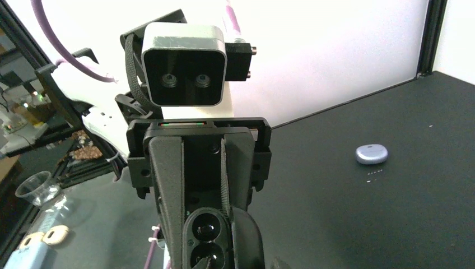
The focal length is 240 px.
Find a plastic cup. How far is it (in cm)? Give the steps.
Location: (33, 191)
Edge pixels: (29, 178), (46, 203)
Size in pixels = sqrt((46 - 29)^2 + (203 - 178)^2) = 30 px
True size: about 8.5 cm
Distance = focal length * true size / size in pixels = 240 * 8.5 / 30 = 68.0 cm
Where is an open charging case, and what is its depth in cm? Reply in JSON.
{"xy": [204, 235], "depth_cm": 12.2}
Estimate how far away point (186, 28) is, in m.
0.125
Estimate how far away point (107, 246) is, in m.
0.534
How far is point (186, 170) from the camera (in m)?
0.152
